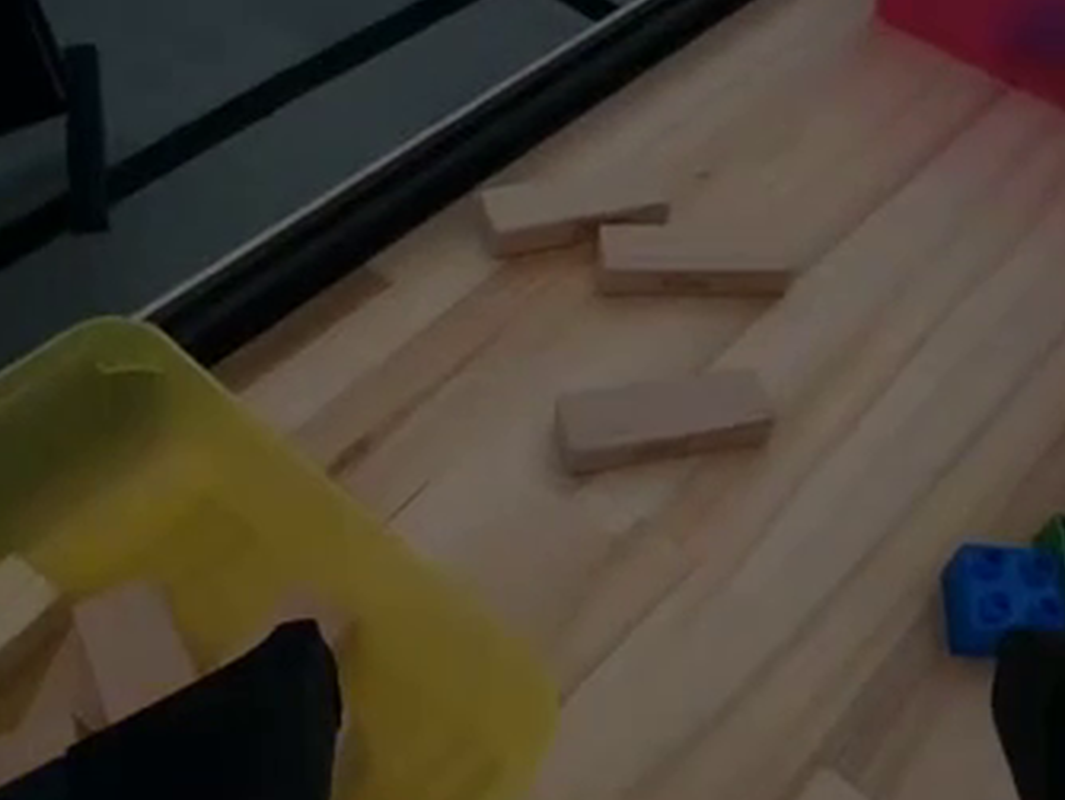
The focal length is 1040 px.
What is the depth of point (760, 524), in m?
0.360
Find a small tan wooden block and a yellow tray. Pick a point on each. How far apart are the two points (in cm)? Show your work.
Small tan wooden block: at (661, 262), depth ≈ 40.7 cm
Yellow tray: at (103, 470), depth ≈ 33.4 cm
Offset across the image ≈ 20.4 cm
Depth offset = 40.7 - 33.4 = 7.3 cm
Total distance = √(offset across the image² + depth offset²) = √(20.4² + 7.3²) = 21.7 cm
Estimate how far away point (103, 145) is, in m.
1.645
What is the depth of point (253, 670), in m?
0.090
